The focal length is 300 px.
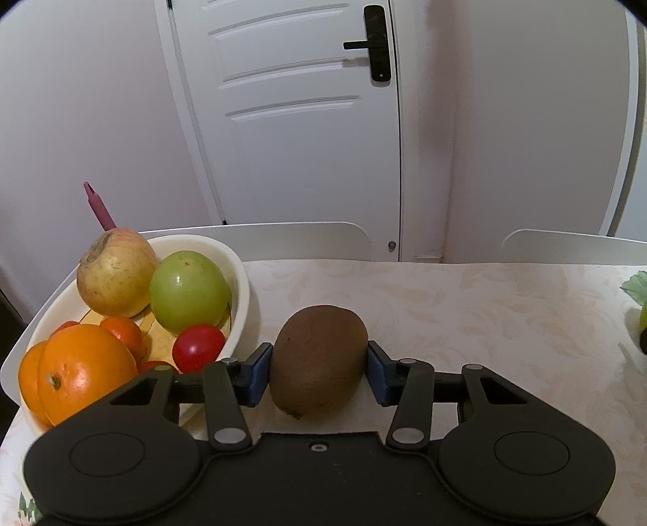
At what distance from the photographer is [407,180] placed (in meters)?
1.056

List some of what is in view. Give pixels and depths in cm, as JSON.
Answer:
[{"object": "white panelled door", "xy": [299, 121], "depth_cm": 97.1}]

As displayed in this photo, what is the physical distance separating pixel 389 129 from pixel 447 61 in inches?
13.09

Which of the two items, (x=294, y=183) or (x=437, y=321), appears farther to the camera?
(x=294, y=183)

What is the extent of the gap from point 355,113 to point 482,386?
3.414ft

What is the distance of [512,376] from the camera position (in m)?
0.146

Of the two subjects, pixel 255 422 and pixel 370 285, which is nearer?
pixel 255 422

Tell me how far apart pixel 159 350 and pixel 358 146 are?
3.291 feet

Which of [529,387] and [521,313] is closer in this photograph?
[529,387]

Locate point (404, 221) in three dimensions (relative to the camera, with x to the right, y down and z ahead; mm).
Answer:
(346, -241, 1181)

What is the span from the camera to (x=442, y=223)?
3.793 ft

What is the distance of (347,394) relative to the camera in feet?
0.425

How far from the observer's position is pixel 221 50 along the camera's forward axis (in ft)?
2.648

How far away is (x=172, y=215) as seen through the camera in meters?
1.038

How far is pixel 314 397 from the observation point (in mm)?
122

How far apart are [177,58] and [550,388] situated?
4.347ft

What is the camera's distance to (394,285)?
21.4cm

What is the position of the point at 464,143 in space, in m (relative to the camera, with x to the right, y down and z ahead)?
(0.457, -0.438, 0.809)
